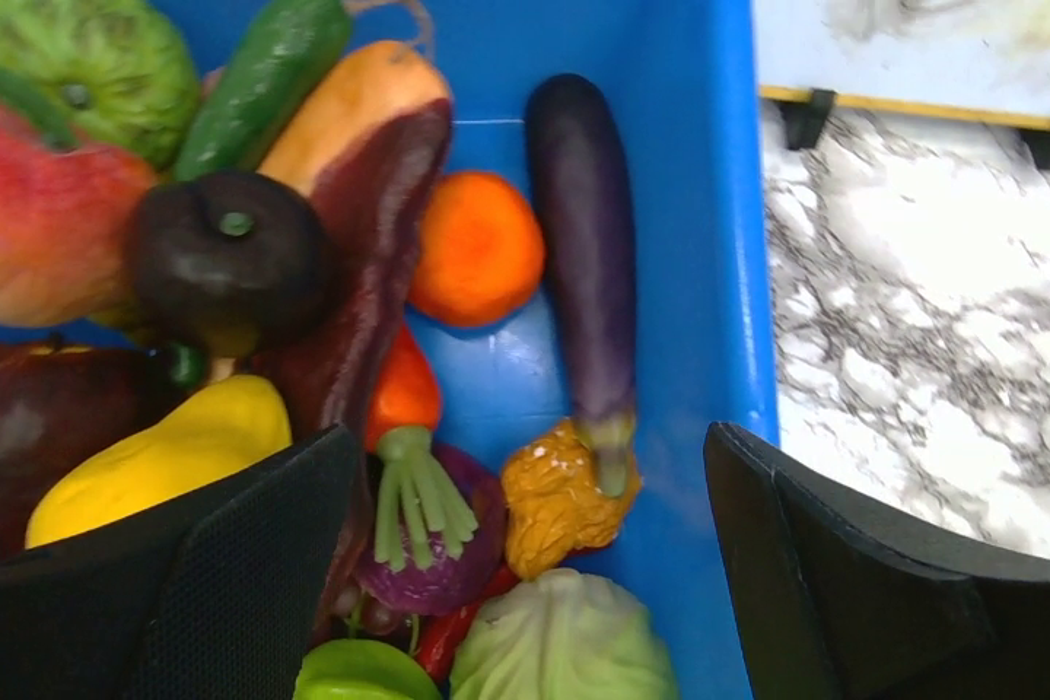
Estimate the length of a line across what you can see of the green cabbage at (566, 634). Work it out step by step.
True span ≈ 7.9 cm
Opposite edges: (468, 634), (654, 634)
Apparent span = 654 - 468 = 186 px
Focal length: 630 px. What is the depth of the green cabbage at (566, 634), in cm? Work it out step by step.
Distance = focal length × true span / apparent span = 630 × 7.9 / 186 = 26.8 cm
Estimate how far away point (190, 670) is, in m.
0.082
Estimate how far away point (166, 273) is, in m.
0.186
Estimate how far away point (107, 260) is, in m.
0.203
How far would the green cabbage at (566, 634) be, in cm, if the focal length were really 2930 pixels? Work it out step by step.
Distance = focal length × true span / apparent span = 2930 × 7.9 / 186 = 124.4 cm
